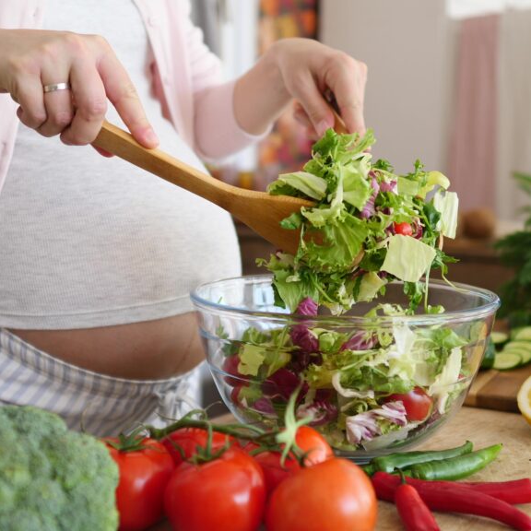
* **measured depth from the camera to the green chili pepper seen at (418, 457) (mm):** 948
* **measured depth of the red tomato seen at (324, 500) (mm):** 797
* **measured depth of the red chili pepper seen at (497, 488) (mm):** 905
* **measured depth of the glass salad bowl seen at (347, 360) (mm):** 944
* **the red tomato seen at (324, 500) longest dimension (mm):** 71
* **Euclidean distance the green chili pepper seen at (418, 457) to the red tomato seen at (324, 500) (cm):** 17.4
